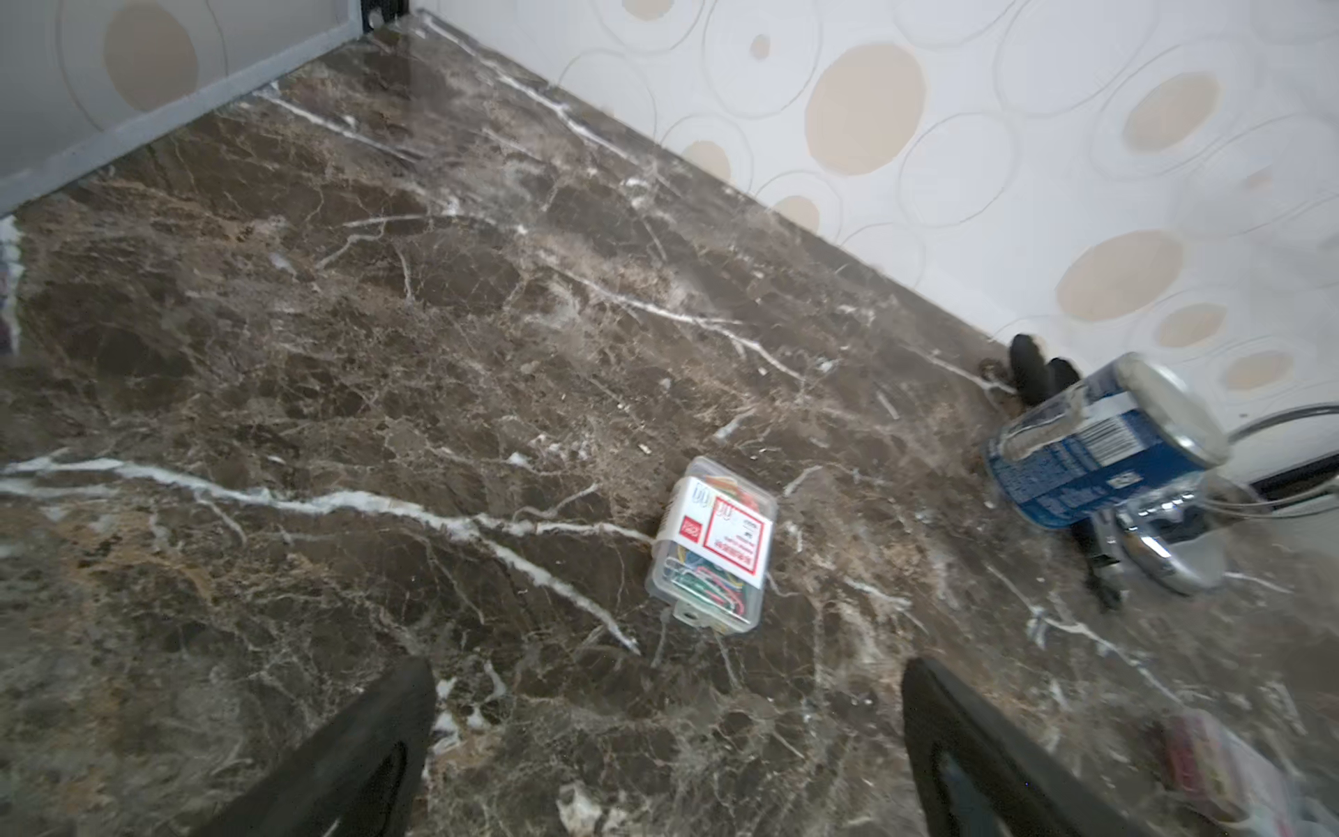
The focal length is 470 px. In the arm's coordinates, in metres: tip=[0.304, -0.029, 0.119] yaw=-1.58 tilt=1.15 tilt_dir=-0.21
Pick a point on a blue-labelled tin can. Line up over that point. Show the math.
Blue-labelled tin can: pixel (1086, 449)
Going straight down, the gripper lands at: (545, 734)
Offset right in the picture: about 0.341 m
Offset up in the picture: about 0.161 m
Picture right, in the arm's axes = (cos(yaw), sin(yaw)) = (cos(-1.58), sin(-1.58)) = (-0.009, -1.000)
Picture up, in the arm's axes = (-sin(yaw), cos(yaw)) = (1.000, -0.009)
Move = offset right * picture right + offset up * picture up = 0.341 * (-0.009, -1.000) + 0.161 * (1.000, -0.009) = (0.158, -0.342) m
New position = tip + move = (0.304, -0.029) + (0.158, -0.342) = (0.462, -0.371) m
Distance to move = sqrt(0.158^2 + (-0.342)^2) = 0.377 m
Lined up already (within 0.02 m)? 0.377 >= 0.02, so no
